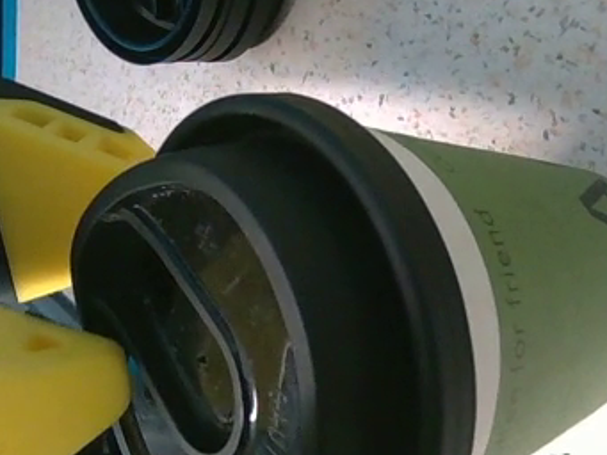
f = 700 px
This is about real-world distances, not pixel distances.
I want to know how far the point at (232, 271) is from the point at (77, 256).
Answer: 0.04 metres
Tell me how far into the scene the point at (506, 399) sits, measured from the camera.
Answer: 0.11 metres
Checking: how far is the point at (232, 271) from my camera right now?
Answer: 0.10 metres
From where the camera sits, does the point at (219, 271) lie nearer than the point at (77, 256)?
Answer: yes
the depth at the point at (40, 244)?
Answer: 0.20 metres
